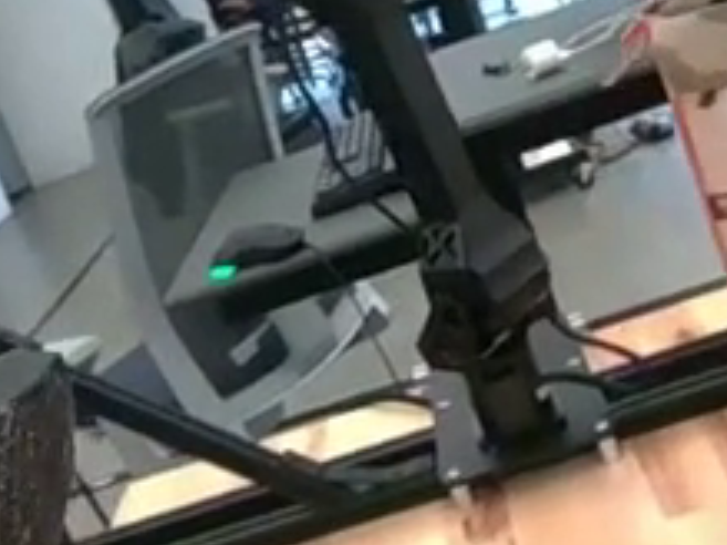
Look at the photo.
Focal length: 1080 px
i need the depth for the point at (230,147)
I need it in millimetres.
Looks like 1923 mm.

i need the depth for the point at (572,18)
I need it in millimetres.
Looks like 1535 mm.

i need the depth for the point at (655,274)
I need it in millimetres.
Looks like 3231 mm.

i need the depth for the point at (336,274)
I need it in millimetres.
Looks like 1249 mm.

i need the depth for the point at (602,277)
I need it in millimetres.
Looks like 3334 mm.

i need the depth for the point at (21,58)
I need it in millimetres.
Looks like 5715 mm.

